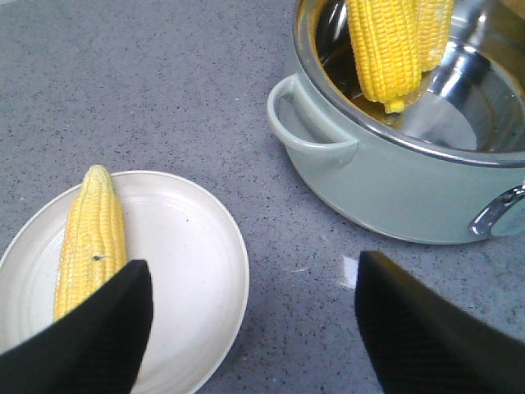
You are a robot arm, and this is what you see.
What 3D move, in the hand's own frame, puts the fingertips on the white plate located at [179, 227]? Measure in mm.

left by 61 millimetres, down by 98 millimetres, forward by 216 millimetres

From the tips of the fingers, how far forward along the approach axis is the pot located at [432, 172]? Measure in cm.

13 centimetres

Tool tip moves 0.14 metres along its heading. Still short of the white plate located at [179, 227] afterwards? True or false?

true

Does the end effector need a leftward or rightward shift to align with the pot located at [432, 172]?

right

